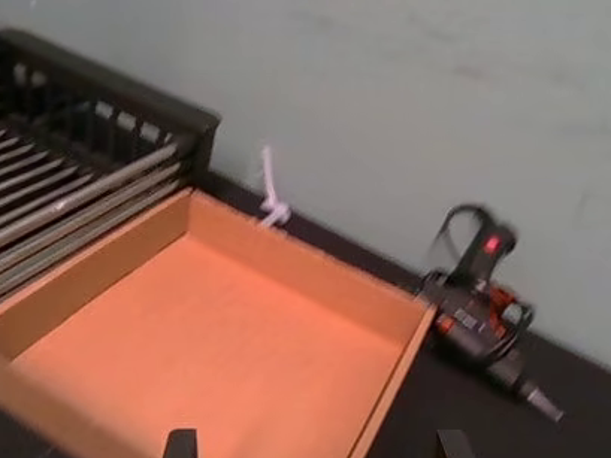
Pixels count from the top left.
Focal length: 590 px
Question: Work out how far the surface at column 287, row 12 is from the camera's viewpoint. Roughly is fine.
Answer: around 19 in

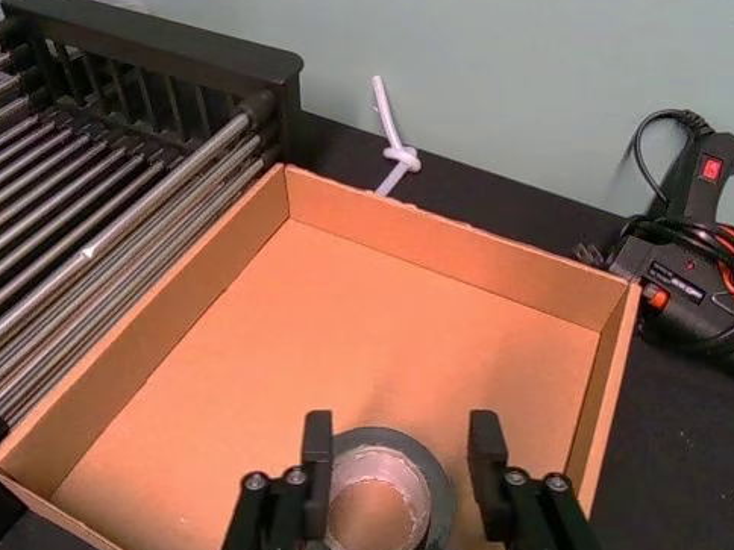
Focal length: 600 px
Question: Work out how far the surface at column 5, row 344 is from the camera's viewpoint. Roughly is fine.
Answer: around 9 in

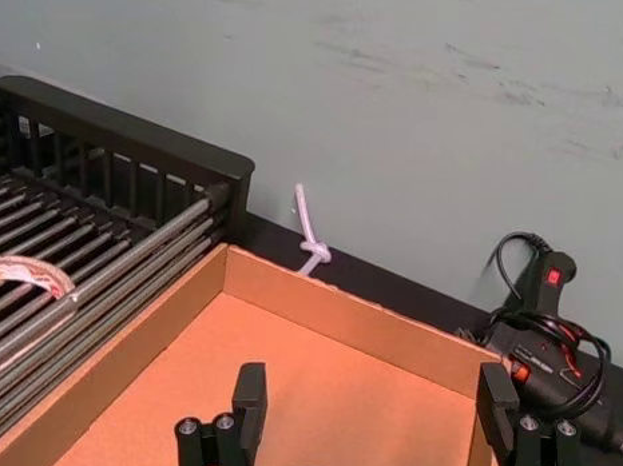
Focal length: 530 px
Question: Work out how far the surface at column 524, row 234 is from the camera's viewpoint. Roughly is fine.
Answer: around 15 in

